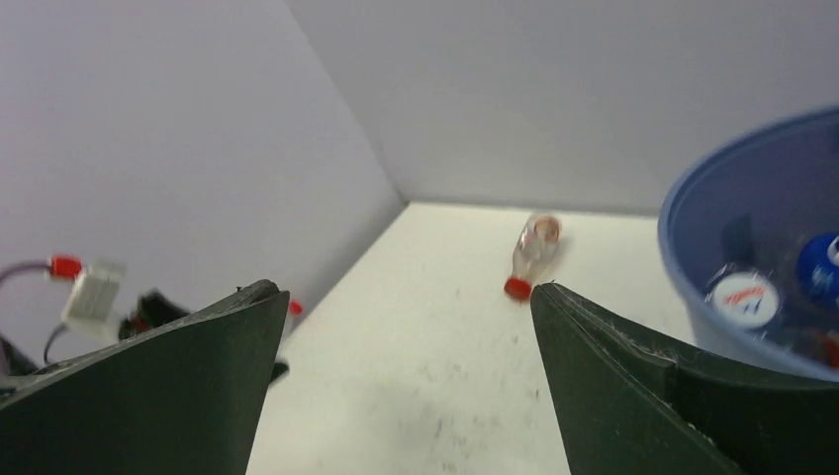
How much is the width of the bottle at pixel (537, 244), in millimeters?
I'd put it at 56 millimeters.
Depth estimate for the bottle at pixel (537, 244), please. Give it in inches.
That's 26.6 inches.
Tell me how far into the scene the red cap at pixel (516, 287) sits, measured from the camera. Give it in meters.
0.646 meters from the camera.
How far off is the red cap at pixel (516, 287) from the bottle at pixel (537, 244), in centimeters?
Somewhere around 8.0 centimeters.
